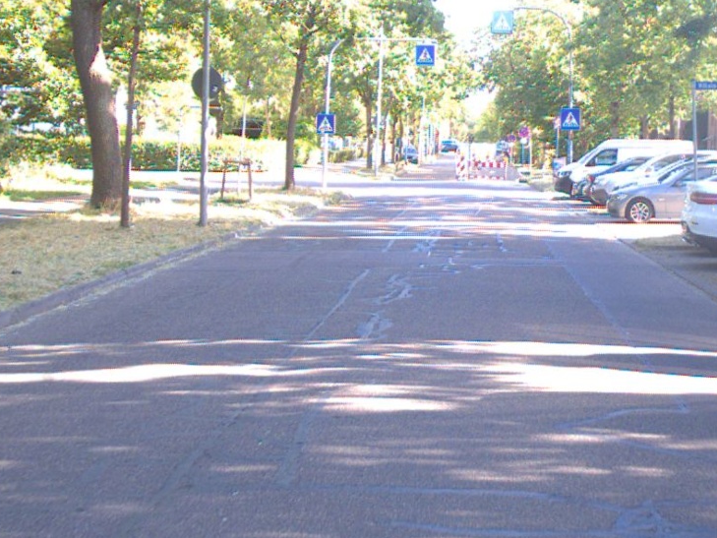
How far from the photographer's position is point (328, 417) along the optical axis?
30.7 ft

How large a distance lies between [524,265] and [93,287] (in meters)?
6.30

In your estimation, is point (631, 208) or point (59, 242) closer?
point (59, 242)

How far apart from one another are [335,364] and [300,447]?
329cm

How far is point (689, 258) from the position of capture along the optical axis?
24.8 m

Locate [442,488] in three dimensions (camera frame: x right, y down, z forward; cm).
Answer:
(39, 96, 739)

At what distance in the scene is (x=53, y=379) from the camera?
39.0ft

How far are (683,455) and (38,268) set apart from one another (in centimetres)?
1273

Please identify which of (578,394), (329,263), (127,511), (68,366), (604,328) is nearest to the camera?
(127,511)

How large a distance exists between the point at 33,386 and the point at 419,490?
15.6ft

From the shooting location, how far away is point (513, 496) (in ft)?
23.9

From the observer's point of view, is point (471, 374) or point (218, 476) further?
point (471, 374)

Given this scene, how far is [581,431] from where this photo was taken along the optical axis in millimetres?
8974

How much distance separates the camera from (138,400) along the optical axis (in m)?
10.4

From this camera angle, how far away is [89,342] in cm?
1404

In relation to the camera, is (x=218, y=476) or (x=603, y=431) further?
(x=603, y=431)

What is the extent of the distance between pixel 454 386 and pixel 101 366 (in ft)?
10.0

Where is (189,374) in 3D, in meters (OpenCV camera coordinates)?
(-1.19, 0.70, 11.52)

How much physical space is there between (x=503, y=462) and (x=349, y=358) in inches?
169

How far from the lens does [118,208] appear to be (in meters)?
34.4

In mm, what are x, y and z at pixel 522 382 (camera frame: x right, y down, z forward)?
(1139, 747, 11006)

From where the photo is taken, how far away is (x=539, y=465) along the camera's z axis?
8.02m

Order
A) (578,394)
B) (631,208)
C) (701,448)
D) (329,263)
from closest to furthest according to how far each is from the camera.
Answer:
(701,448) < (578,394) < (329,263) < (631,208)
